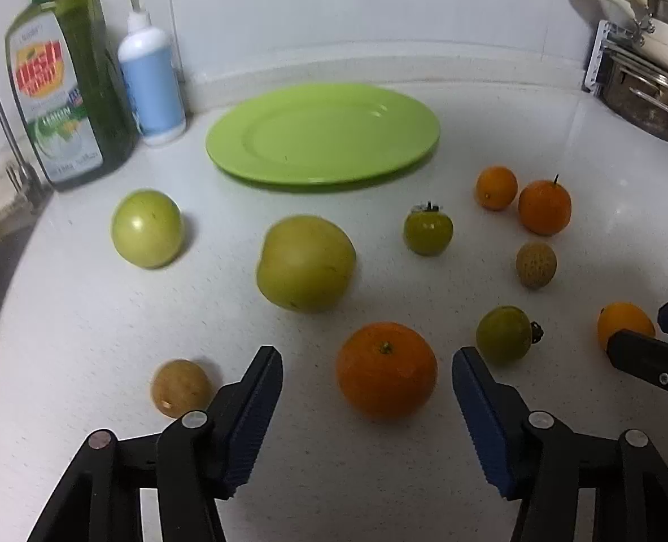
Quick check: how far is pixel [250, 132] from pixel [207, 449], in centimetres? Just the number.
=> 31.5
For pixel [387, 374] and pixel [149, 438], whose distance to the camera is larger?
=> pixel [387, 374]
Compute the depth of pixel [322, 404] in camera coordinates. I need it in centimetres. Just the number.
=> 15.1
